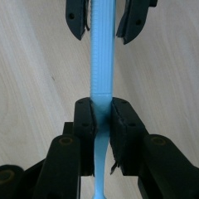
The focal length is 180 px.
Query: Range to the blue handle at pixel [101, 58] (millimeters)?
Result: 83 mm
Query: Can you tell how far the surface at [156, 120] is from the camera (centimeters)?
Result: 18.6 cm
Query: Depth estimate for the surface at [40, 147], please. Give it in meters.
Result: 0.188 m
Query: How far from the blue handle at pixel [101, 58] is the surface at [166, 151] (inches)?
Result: 1.9 in
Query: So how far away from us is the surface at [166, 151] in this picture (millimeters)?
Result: 64 mm
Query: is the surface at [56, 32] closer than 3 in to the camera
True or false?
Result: false
